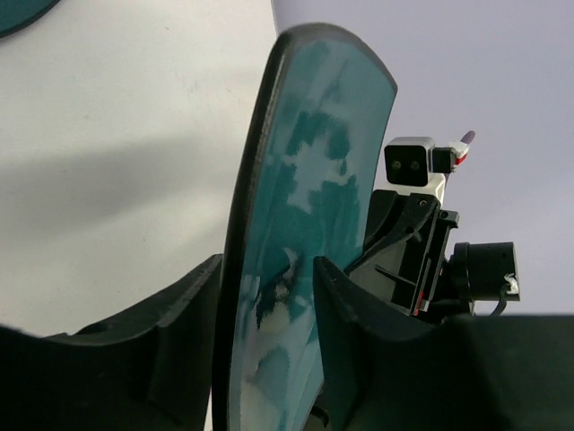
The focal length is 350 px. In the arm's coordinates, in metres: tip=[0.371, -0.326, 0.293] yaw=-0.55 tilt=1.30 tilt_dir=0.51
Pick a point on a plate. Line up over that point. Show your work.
Plate: pixel (300, 225)
Spot straight below the gripper: (270, 260)
Gap right in the image ≈ 0.001 m
Gap up in the image ≈ 0.014 m
Image right, in the arm's axes = (cos(yaw), sin(yaw)) = (cos(-0.55), sin(-0.55)) = (0.853, -0.523)
Image up, in the arm's axes = (-sin(yaw), cos(yaw)) = (0.523, 0.853)
Move = gap right * image right + gap up * image up = 0.001 * (0.853, -0.523) + 0.014 * (0.523, 0.853) = (0.008, 0.011) m
Target = tip + move = (0.371, -0.326) + (0.008, 0.011) = (0.379, -0.315) m
Distance to move = sqrt(0.008^2 + 0.011^2) = 0.014 m
Lined up before the move (within 0.02 m)? 0.014 < 0.02, so yes
